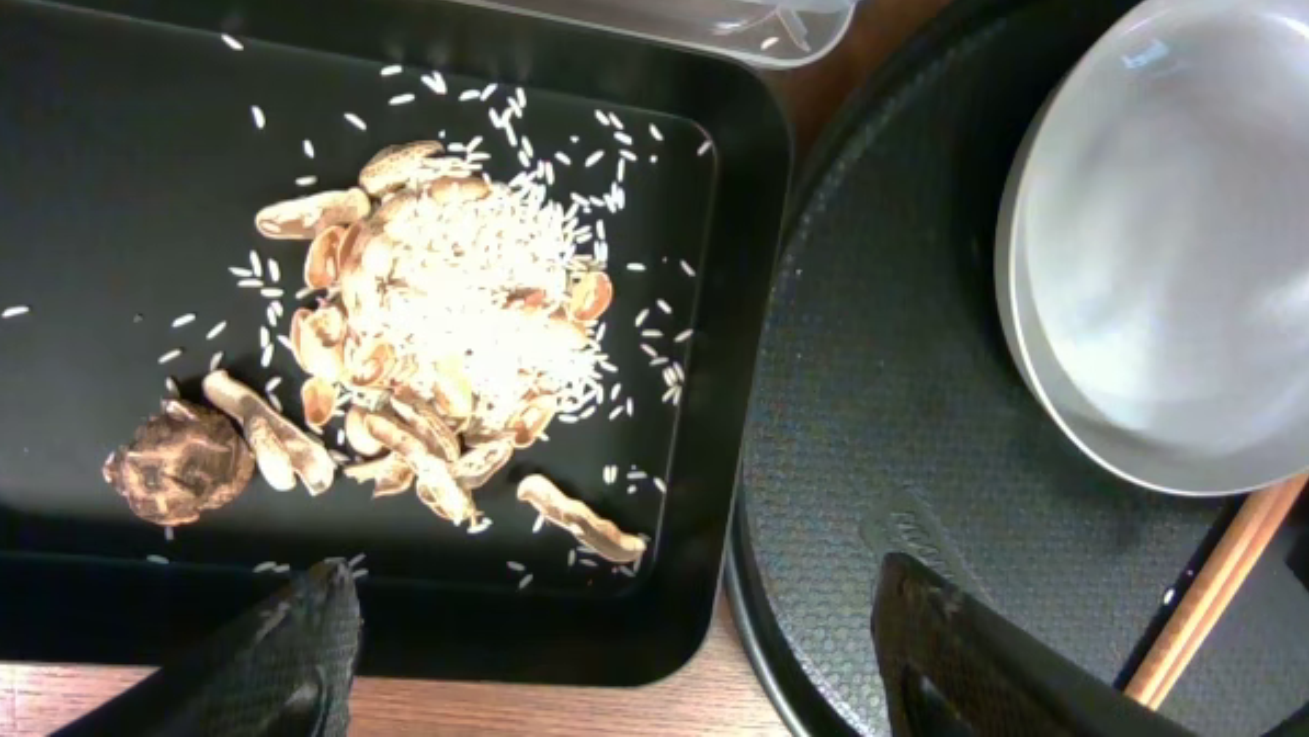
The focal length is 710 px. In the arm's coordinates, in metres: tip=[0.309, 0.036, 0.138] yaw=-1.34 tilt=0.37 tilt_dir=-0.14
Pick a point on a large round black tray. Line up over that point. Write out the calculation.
Large round black tray: pixel (884, 452)
Where the gripper would land: (558, 395)
Error right in the picture ≈ 0.121 m
Error up in the picture ≈ -0.024 m
Picture right, in the arm's axes = (cos(yaw), sin(yaw)) = (cos(-1.34), sin(-1.34)) = (0.229, -0.973)
Picture up, in the arm's axes = (-sin(yaw), cos(yaw)) = (0.973, 0.229)
Move = error right × picture right + error up × picture up = 0.121 × (0.229, -0.973) + (-0.024) × (0.973, 0.229) = (0.004, -0.123) m
Target = tip + move = (0.309, 0.036) + (0.004, -0.123) = (0.313, -0.087) m
Length of the move = √(0.004² + (-0.123)²) = 0.123 m
Lined up before the move (within 0.02 m)? 0.123 ≥ 0.02, so no
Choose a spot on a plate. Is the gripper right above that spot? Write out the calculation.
Plate: pixel (1191, 233)
Where the gripper would land: (558, 395)
Error right in the picture ≈ 0.240 m
Error up in the picture ≈ 0.058 m
Picture right, in the arm's axes = (cos(yaw), sin(yaw)) = (cos(-1.34), sin(-1.34)) = (0.229, -0.973)
Picture up, in the arm's axes = (-sin(yaw), cos(yaw)) = (0.973, 0.229)
Move = error right × picture right + error up × picture up = 0.240 × (0.229, -0.973) + 0.058 × (0.973, 0.229) = (0.111, -0.220) m
Target = tip + move = (0.309, 0.036) + (0.111, -0.220) = (0.420, -0.184) m
Length of the move = √(0.111² + (-0.220)²) = 0.246 m
Lined up (within 0.02 m)? 0.246 ≥ 0.02, so no
